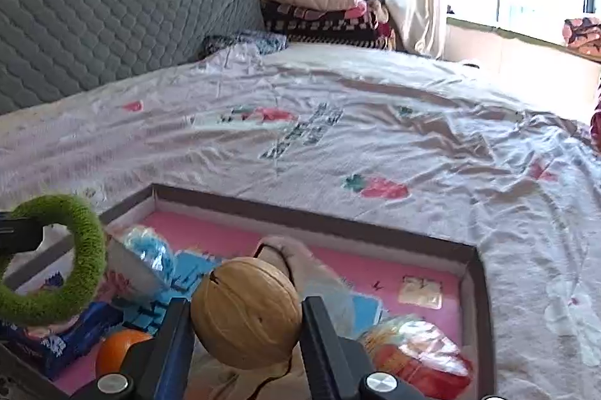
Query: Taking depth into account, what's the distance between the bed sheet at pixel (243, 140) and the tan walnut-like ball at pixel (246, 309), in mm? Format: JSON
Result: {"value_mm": 462}
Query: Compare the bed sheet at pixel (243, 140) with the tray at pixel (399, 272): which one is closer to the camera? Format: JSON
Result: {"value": "tray"}
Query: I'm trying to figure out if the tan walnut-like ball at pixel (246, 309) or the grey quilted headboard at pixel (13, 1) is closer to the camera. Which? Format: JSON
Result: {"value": "tan walnut-like ball"}
